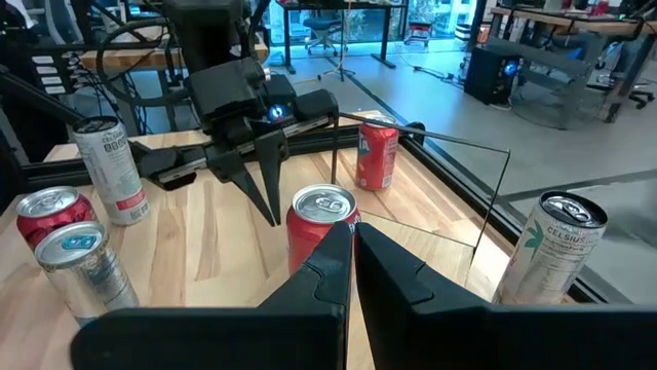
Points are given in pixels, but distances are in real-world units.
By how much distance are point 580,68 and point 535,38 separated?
2.801 ft

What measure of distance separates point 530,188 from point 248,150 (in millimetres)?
2293

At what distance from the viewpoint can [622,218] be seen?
6.201 ft

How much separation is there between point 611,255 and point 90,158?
2134 millimetres

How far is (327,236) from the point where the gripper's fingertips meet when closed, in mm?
19

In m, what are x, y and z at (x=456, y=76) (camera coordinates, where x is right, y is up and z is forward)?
(1.588, 1.299, 4.049)

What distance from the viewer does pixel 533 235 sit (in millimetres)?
315

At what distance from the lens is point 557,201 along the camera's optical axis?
1.034ft

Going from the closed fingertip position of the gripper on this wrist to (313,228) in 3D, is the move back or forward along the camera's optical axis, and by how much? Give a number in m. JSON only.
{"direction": "forward", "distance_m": 0.145}

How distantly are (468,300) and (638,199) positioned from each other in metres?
2.733

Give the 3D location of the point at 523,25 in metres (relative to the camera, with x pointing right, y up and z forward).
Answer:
(2.089, 1.674, 3.510)

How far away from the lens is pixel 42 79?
1486 millimetres

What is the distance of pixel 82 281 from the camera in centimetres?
28.3

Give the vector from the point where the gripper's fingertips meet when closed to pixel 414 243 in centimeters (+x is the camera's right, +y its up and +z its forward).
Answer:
(10.2, -5.5, 31.3)

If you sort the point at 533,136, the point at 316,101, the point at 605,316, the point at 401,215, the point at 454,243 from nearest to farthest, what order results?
1. the point at 605,316
2. the point at 316,101
3. the point at 454,243
4. the point at 401,215
5. the point at 533,136

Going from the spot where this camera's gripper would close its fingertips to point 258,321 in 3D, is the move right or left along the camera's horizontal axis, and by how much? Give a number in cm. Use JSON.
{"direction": "left", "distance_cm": 1.8}

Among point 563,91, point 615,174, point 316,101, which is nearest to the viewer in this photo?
point 316,101

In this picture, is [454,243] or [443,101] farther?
[443,101]

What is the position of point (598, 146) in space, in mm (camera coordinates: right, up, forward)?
(2177, 299, 2641)

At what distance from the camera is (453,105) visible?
11.124 feet

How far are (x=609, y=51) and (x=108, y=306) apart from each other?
13.369ft

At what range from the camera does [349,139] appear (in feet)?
2.416

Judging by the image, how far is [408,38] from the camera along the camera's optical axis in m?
5.069

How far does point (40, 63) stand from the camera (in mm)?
1458

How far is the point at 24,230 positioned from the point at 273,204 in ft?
0.864

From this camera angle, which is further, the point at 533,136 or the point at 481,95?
the point at 481,95
